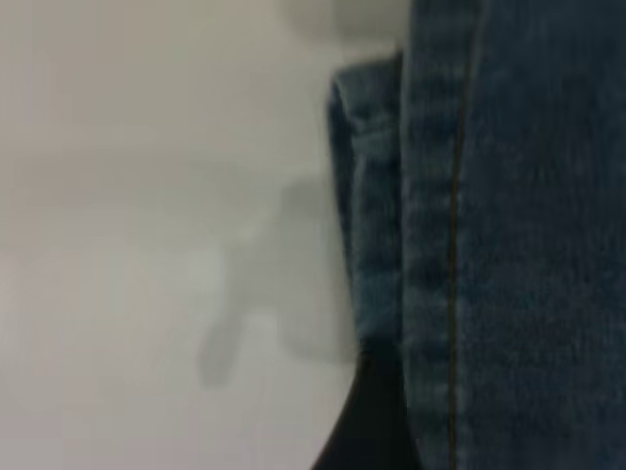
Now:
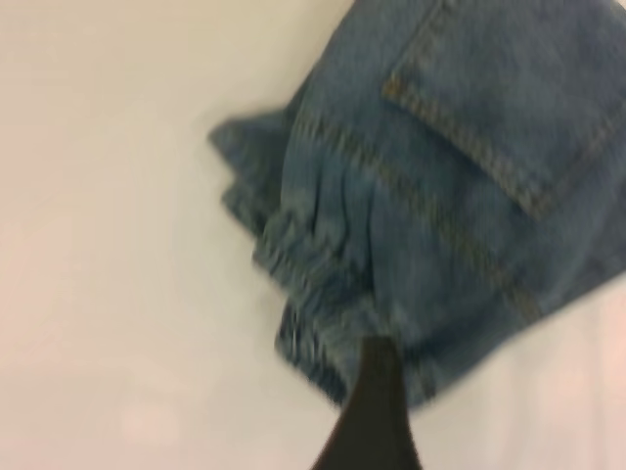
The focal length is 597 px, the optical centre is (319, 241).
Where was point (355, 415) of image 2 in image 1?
on the gripper
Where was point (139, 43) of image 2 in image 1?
out of view
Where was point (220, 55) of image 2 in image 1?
out of view
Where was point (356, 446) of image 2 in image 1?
on the gripper
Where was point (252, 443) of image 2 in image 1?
out of view
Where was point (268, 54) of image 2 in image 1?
out of view
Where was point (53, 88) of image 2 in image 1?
out of view
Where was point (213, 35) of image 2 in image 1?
out of view
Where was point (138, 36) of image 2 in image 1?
out of view
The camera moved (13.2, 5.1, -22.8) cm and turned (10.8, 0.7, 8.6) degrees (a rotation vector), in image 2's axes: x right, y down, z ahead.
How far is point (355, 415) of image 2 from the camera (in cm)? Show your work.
In image 1: it moves with the camera, so can't triangulate
Estimated depth ~ 9.4 cm
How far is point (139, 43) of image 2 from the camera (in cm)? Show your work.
In image 1: out of view, so can't triangulate
Estimated depth ~ 37.3 cm
